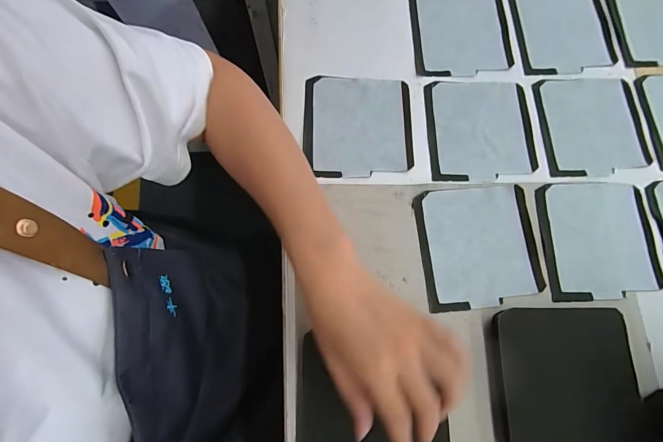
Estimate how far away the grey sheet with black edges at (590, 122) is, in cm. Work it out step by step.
Edge pixels: (540, 128), (641, 128)
True size ≈ 12.3 cm
Size in the image = 641 - 540 = 101 px
Focal length ≈ 340 px
Depth = focal length * true size / size in the image = 340 * 12.3 / 101 = 41.4 cm
